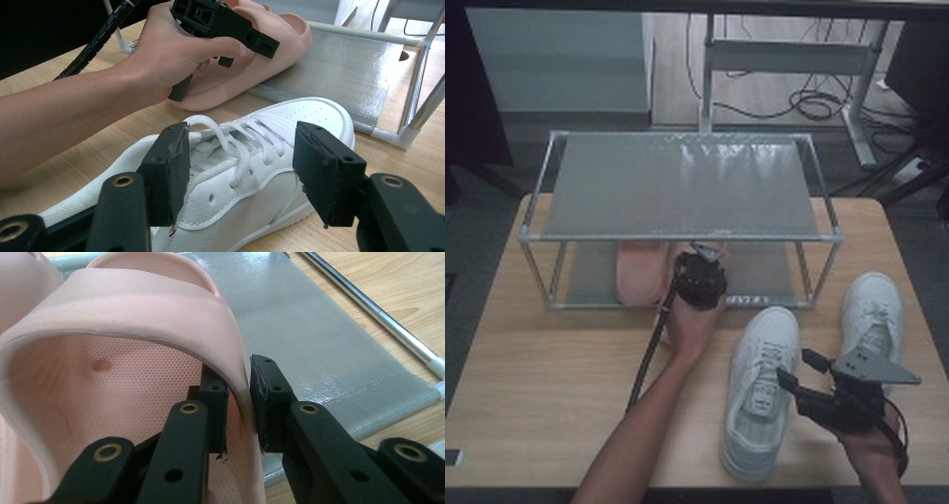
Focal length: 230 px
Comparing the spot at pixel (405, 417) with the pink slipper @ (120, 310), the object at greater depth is the spot at pixel (405, 417).
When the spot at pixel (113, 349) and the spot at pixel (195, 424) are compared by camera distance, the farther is the spot at pixel (113, 349).
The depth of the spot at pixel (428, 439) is 145 millimetres.
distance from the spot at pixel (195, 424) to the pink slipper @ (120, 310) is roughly 46 millimetres
